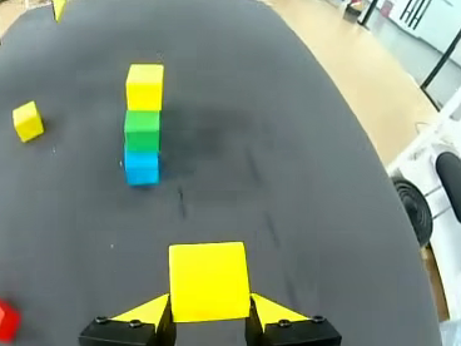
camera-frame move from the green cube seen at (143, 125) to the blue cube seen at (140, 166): 7 mm to the left, 32 mm down and 19 mm forward
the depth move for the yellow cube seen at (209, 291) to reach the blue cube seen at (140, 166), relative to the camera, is farther
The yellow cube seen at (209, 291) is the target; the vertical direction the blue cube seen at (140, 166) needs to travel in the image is down.
